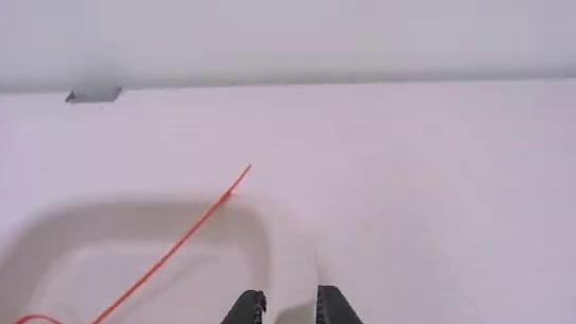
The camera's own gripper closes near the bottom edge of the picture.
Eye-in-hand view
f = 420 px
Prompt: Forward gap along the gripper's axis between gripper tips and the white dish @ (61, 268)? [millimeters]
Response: 174

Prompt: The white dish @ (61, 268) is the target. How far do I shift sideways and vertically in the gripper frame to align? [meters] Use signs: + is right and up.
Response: [-0.173, -0.138]

